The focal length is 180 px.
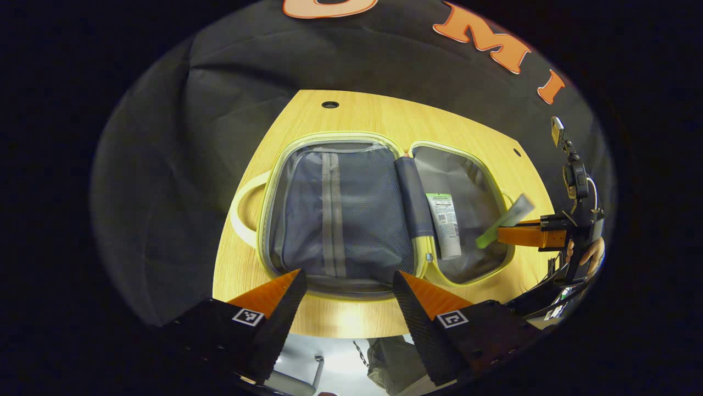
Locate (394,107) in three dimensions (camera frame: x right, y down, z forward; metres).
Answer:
(0.155, -0.385, 0.537)

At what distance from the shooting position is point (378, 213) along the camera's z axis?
27.4 centimetres

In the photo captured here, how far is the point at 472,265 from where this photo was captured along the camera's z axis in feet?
0.882

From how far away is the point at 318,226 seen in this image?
25.8cm

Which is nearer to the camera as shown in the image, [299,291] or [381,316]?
[299,291]

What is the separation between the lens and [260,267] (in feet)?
0.764

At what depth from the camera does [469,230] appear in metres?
0.308

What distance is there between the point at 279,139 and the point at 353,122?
21.4cm

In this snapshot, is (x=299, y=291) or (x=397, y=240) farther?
(x=397, y=240)

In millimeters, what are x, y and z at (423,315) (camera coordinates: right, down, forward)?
(41, 74, 74)

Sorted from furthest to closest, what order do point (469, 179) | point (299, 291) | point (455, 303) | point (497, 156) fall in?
point (497, 156) → point (469, 179) → point (299, 291) → point (455, 303)

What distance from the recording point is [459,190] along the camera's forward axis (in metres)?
0.360

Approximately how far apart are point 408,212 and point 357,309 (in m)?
0.190

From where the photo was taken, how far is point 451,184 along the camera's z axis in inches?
14.42

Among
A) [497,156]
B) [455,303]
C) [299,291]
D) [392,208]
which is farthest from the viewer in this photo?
[497,156]

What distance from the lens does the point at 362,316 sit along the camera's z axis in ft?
0.713

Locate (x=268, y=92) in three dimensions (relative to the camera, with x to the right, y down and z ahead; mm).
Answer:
(-330, -496, 519)

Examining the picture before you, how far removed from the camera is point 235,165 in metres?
0.704

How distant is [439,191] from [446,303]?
12.58 inches

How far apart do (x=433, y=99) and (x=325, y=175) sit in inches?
23.28

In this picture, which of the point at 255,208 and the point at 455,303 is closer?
the point at 455,303

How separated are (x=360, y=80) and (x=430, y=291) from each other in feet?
2.268

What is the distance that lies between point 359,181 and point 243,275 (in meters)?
0.269
